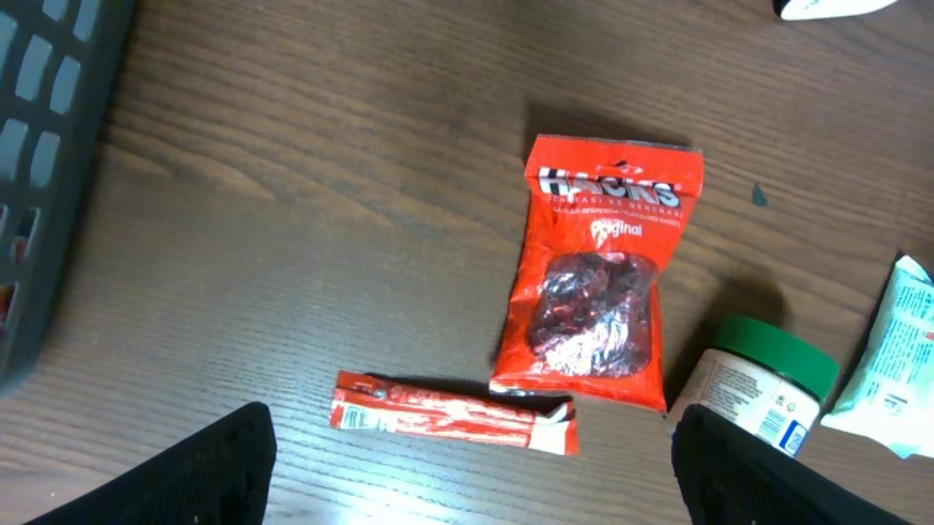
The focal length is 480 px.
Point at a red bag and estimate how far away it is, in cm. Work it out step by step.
Pixel: (615, 188)
Endpoints: (578, 391), (619, 142)
Apparent size = sqrt((619 - 578)**2 + (391 - 142)**2) = 252 px
Physical size ~ 15.0 cm
Distance = focal length * physical size / apparent size = 480 * 15.0 / 252 = 28.6 cm
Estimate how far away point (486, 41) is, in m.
0.30
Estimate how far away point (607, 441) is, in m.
0.31
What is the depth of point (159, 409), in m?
0.28
